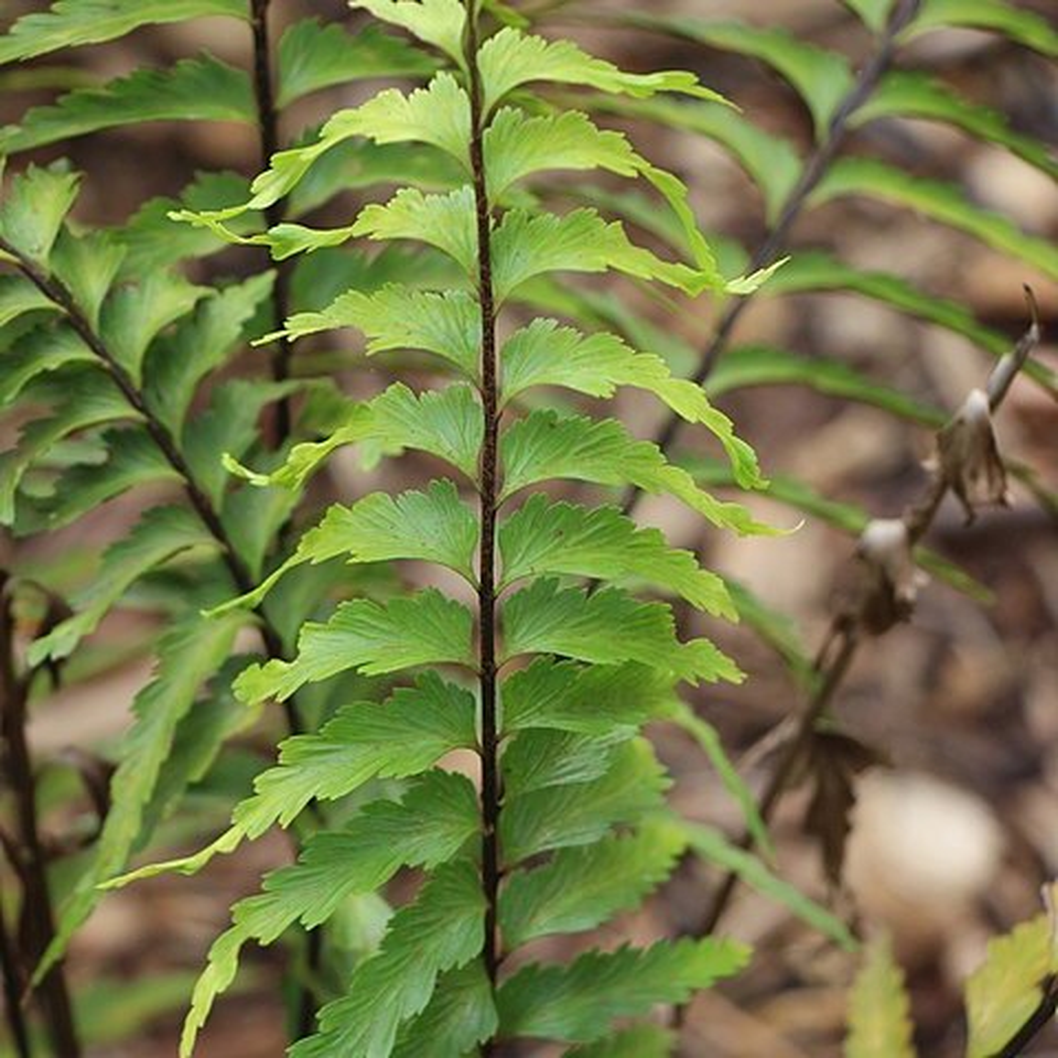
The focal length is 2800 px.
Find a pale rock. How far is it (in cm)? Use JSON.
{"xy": [920, 856], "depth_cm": 85.2}
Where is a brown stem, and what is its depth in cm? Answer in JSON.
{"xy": [847, 642], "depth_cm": 58.1}
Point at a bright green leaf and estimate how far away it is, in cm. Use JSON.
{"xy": [611, 988], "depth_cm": 53.9}
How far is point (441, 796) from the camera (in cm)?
49.6
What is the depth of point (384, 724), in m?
0.48
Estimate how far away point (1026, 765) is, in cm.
89.1
